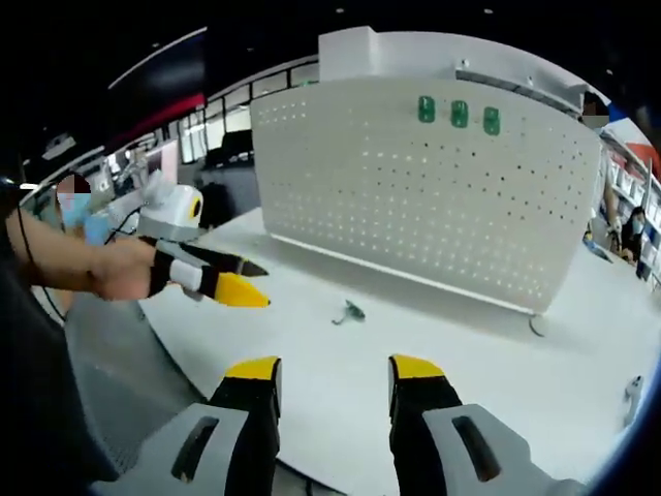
depth from camera for the white table at (341, 362)
Give it in inches.
10.8 inches.
Work out whether the spot at (372, 408) or the spot at (474, 275) is the more distant one.
The spot at (474, 275).
What is the distance between the camera and the white pegboard at (434, 196) in inches?
12.7 inches.
At what distance from the camera does the spot at (482, 186) appear in inches?
10.6 inches.
